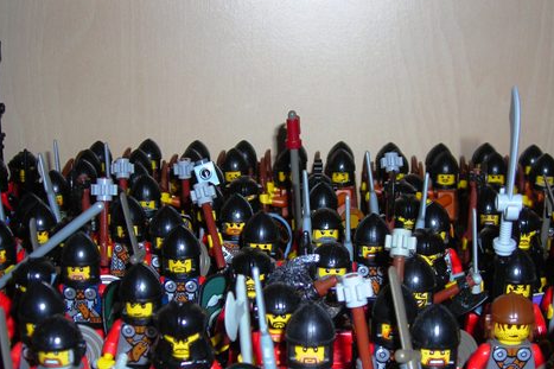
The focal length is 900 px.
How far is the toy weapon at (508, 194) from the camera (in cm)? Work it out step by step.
Edges: (515, 86), (506, 257)
True size ≈ 5.6 cm
Apparent size = sqrt((515 - 506)^2 + (257 - 86)^2) = 171 px
Depth = focal length * true size / apparent size = 900 * 5.6 / 171 = 29.5 cm
